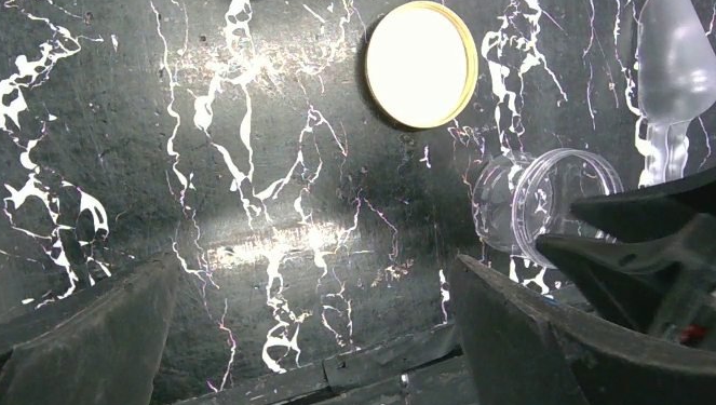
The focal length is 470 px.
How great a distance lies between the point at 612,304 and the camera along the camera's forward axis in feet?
0.803

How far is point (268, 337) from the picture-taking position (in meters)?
0.317

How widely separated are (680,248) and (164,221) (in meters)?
0.260

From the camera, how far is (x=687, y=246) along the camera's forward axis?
17.5 cm

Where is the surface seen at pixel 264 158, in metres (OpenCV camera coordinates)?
(-0.062, -0.029, 0.302)

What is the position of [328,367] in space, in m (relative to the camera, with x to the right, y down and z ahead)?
(-0.022, 0.122, 0.341)

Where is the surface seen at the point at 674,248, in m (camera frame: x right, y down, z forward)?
(0.117, 0.017, 0.182)

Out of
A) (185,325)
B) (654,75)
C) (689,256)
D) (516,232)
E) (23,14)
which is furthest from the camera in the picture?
(654,75)

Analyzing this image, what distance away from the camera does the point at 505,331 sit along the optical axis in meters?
0.109

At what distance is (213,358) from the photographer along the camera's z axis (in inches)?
11.97

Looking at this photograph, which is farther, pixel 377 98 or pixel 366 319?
pixel 366 319

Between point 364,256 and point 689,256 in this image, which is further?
point 364,256

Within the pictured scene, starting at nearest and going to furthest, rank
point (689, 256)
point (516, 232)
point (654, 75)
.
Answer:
point (689, 256), point (516, 232), point (654, 75)

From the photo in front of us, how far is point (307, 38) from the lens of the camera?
11.97 inches

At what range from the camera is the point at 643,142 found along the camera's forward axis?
0.428 meters

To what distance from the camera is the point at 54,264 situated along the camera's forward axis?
26.1cm

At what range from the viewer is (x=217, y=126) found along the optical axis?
0.947 ft

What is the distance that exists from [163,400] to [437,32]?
313mm

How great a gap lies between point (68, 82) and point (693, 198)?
328 mm

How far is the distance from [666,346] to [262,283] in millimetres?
258

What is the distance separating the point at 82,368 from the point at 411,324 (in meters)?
0.295

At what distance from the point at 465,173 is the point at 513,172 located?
1.40 inches

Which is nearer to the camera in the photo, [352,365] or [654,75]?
[352,365]
